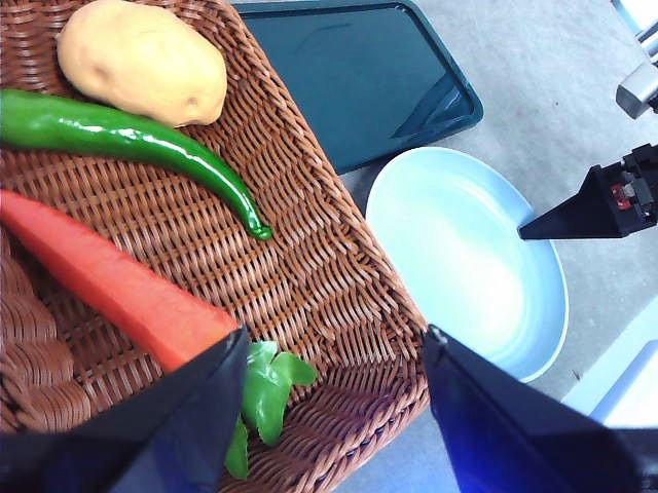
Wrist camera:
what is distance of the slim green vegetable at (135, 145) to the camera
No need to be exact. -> 26 centimeters
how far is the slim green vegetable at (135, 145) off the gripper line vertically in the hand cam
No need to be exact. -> 3 centimeters up
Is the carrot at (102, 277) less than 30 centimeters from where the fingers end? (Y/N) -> Y
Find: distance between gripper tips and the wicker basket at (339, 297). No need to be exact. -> 16 centimeters
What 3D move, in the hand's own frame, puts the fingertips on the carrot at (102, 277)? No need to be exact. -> 11 centimeters left / 2 centimeters down / 10 centimeters forward
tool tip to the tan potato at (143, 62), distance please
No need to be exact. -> 20 centimeters
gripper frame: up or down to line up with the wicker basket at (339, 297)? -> down
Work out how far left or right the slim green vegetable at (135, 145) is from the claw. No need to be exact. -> 11 centimeters left
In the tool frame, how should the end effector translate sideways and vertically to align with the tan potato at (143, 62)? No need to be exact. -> 10 centimeters left / 8 centimeters up
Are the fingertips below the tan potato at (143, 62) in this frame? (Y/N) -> Y
